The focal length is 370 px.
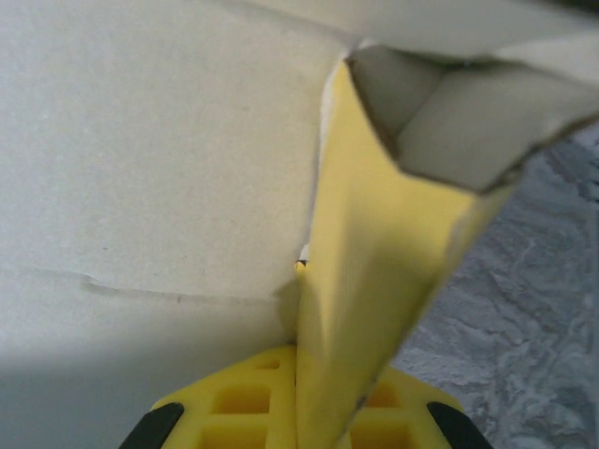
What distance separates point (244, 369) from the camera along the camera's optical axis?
0.077m

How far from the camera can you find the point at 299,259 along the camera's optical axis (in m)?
0.075

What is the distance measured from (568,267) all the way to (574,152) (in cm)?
17.1

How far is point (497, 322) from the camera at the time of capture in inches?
14.27

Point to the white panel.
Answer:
(160, 168)

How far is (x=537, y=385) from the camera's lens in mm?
359

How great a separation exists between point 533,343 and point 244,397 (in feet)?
1.311

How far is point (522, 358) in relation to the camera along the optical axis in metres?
0.362

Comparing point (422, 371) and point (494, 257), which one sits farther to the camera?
point (494, 257)

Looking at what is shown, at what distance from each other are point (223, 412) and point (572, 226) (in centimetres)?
51.1

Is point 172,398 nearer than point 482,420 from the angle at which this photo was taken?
Yes

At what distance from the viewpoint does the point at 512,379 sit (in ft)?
1.150

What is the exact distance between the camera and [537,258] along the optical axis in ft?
1.334

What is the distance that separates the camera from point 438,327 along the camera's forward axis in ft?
1.105

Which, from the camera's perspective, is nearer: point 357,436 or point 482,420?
point 357,436

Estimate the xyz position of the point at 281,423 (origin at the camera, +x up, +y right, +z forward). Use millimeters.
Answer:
(-32, -3, 58)

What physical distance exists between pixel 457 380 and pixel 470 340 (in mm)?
41

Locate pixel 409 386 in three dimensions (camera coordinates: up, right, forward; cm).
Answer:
(-3.0, 2.0, 6.8)
